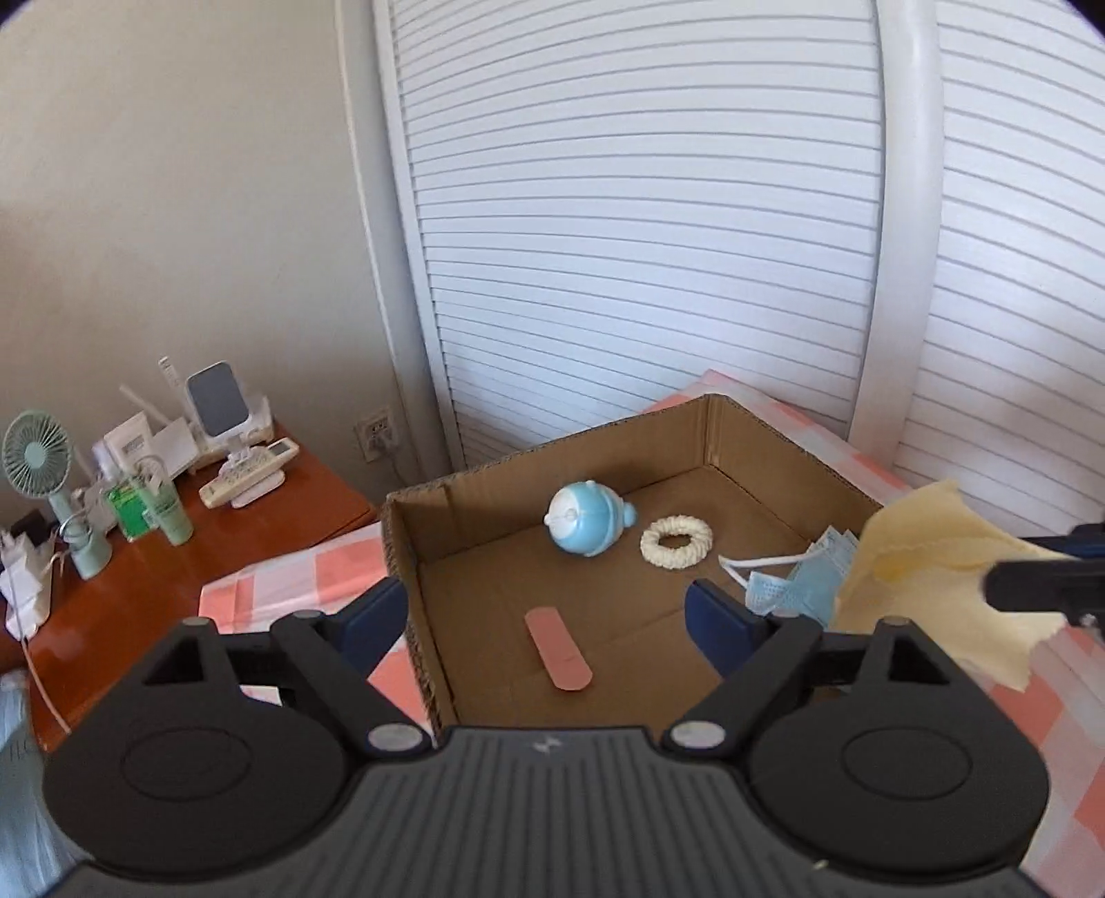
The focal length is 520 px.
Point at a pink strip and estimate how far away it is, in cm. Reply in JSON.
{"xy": [556, 648], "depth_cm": 26.9}
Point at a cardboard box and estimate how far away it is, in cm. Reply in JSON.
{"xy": [781, 443], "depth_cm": 31.5}
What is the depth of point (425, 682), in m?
0.197
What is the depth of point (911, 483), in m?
0.400
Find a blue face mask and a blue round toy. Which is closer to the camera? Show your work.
Blue face mask: at (795, 584), depth: about 22.1 cm
Blue round toy: at (585, 527), depth: about 30.6 cm
Compare the depths: 22.1 < 30.6
Answer: blue face mask
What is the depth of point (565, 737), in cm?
6.0
